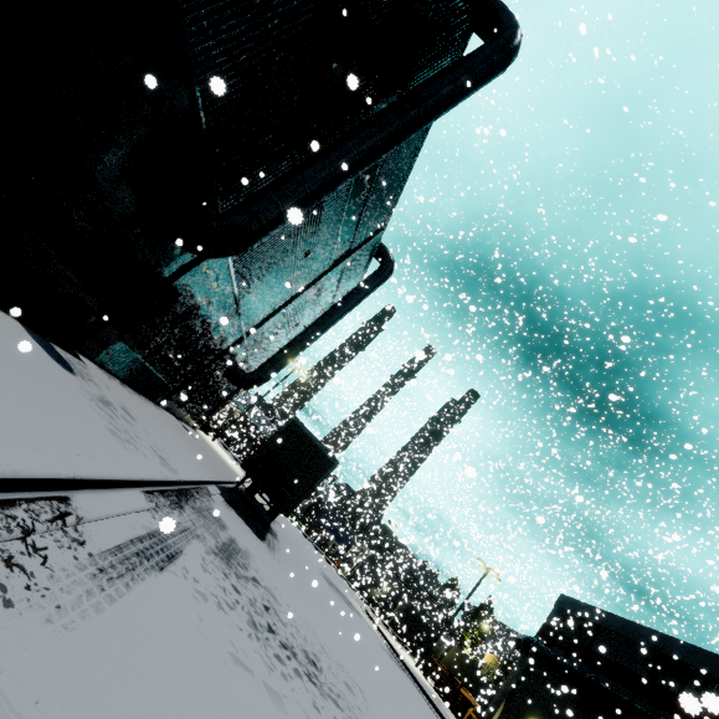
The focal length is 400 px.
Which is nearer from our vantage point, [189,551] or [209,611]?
[209,611]

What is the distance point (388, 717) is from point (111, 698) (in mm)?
9784

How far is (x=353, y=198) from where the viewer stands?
16.9 metres

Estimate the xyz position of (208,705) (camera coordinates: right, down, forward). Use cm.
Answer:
(-135, 307, 338)

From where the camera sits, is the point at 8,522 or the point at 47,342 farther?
the point at 47,342

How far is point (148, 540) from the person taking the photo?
515 centimetres

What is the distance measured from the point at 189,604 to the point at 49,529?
7.17 feet

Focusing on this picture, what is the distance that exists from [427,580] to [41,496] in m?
71.0

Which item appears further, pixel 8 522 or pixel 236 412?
pixel 236 412

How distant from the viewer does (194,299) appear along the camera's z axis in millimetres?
13022

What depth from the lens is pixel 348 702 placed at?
7456 millimetres

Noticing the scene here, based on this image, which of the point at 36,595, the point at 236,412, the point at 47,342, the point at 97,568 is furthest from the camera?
the point at 236,412

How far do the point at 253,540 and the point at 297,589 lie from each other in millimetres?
2129

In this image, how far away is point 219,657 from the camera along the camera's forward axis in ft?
14.0

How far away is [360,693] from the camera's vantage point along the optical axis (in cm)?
892

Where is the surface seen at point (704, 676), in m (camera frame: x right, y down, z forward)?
(15.99, 14.71, 18.64)

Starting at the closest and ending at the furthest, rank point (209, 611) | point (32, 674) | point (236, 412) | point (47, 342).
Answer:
1. point (32, 674)
2. point (209, 611)
3. point (47, 342)
4. point (236, 412)

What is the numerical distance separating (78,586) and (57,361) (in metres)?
5.74

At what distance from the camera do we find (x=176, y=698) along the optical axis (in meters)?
3.09

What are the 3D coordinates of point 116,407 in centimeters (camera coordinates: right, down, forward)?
(-549, 109, 871)

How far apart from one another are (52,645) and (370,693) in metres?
10.2

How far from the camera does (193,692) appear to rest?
133 inches

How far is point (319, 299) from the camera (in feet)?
80.8
